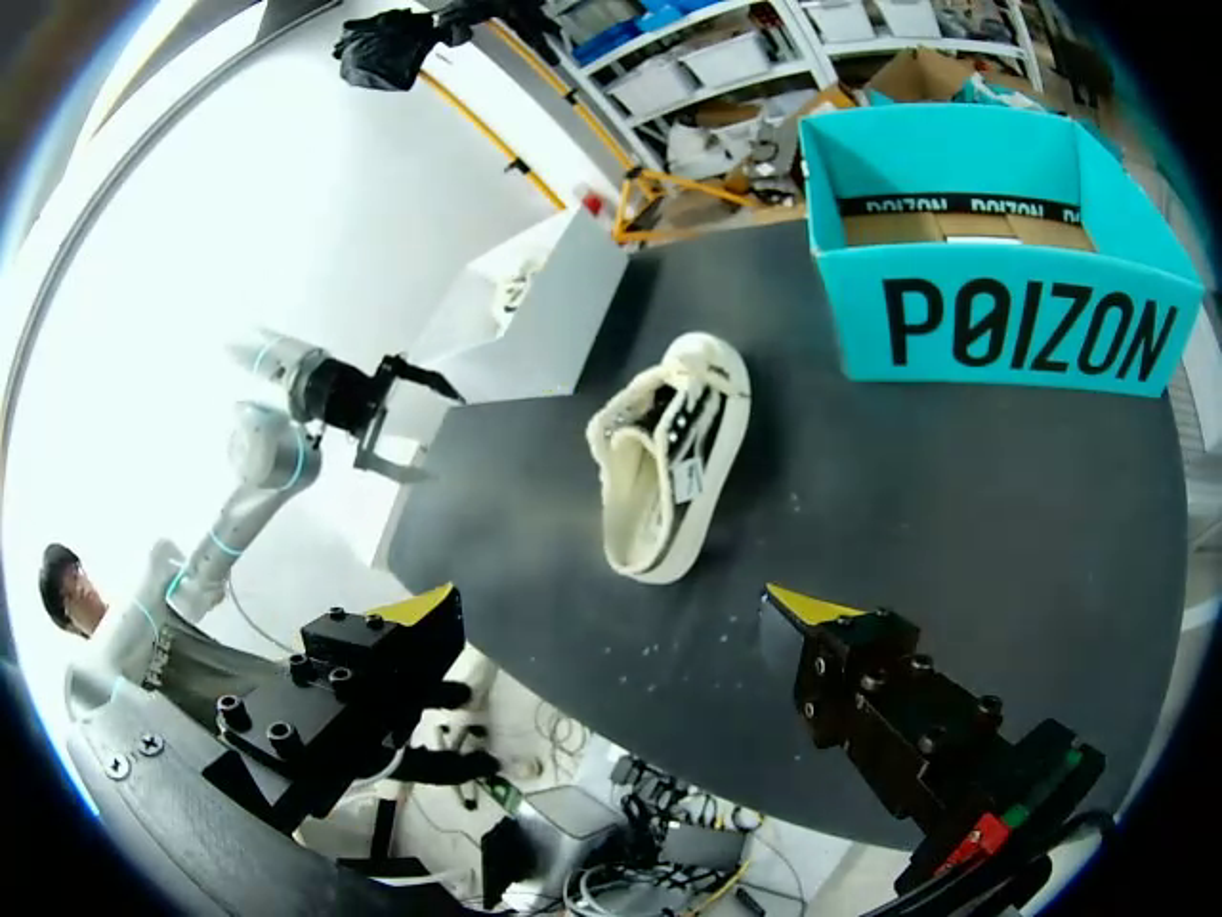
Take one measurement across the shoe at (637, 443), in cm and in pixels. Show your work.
Actual span ≈ 13.6 cm
Edge pixels: (588, 425), (726, 477)
Apparent span = √((726 − 588)² + (477 − 425)²) = 147 px
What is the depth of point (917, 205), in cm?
32.5
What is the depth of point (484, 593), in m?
0.508
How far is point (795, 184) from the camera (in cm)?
125.4
